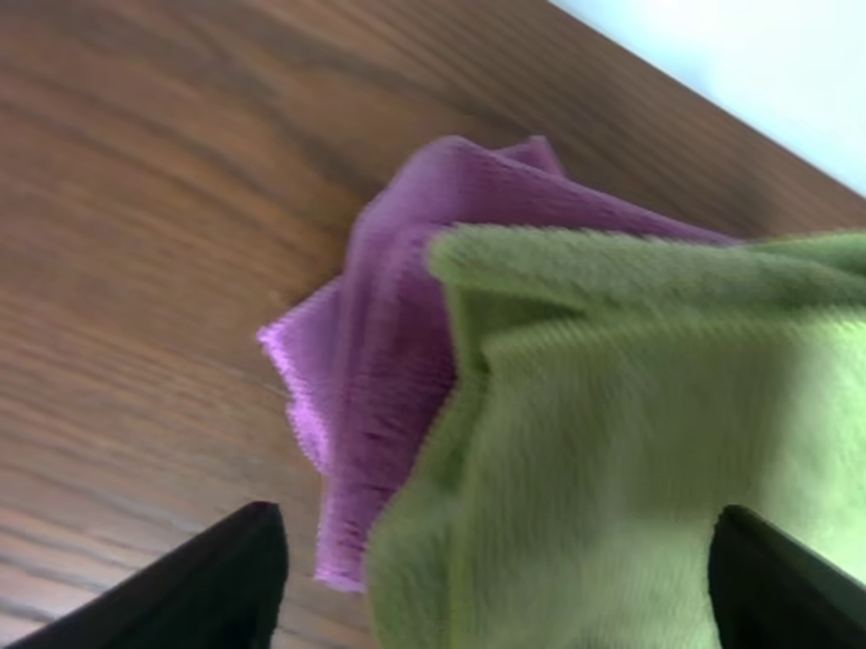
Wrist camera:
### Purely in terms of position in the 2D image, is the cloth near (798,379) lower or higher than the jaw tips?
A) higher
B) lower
A

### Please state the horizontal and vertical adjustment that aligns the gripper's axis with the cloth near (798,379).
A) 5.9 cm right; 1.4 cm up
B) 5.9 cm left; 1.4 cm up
A

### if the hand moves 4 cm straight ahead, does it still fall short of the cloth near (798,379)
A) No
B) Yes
A

